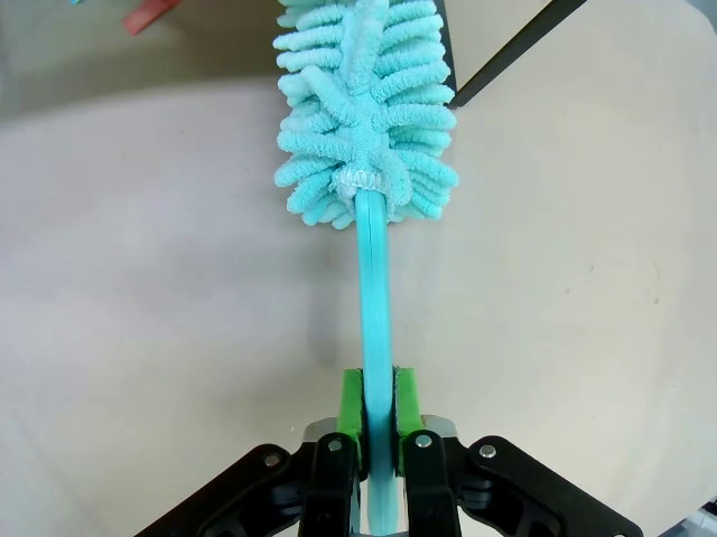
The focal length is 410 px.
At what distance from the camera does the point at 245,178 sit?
211mm

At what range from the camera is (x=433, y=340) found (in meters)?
0.232

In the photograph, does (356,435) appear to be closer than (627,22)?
Yes

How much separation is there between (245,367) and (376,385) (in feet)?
0.371

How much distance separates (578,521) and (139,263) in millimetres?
225

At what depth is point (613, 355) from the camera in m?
0.258

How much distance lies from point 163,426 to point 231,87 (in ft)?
0.654

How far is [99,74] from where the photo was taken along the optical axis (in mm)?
192

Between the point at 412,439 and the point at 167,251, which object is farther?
the point at 167,251

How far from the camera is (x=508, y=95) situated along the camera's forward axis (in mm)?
239

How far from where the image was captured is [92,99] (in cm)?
19.2

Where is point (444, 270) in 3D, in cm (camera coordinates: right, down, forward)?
(4.6, -0.3, 23.2)

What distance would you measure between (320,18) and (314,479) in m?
0.147

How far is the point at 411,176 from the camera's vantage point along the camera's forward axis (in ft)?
0.456

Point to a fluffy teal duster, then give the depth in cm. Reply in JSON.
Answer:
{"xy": [364, 112], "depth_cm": 12.4}

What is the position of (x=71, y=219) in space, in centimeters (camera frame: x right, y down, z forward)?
(-17.1, -3.3, 19.2)

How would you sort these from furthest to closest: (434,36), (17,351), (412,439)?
(17,351), (434,36), (412,439)

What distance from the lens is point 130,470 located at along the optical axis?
200 millimetres
